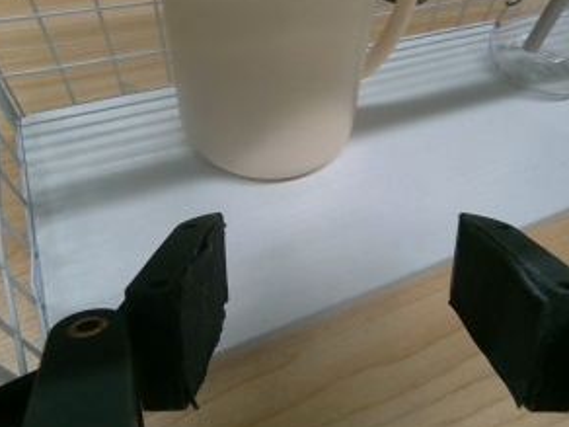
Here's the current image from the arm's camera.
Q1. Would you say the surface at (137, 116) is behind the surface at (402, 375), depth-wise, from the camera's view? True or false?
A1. true

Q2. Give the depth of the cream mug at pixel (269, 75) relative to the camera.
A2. approximately 15.3 cm

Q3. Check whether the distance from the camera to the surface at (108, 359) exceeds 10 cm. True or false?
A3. false

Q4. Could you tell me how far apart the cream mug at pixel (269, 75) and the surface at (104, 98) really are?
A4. approximately 13.7 cm

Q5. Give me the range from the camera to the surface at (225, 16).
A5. approximately 13.7 cm

